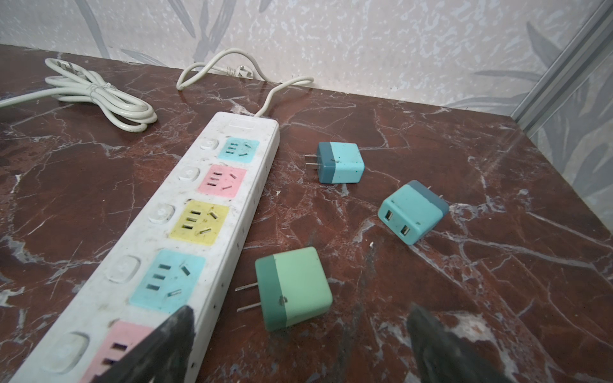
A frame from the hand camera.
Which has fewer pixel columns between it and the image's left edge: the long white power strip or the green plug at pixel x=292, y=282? the long white power strip
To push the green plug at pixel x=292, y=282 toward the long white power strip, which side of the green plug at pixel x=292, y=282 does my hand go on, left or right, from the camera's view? right
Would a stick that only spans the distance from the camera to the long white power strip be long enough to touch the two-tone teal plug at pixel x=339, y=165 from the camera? no
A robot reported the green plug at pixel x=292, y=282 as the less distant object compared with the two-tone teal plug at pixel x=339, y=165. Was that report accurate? yes
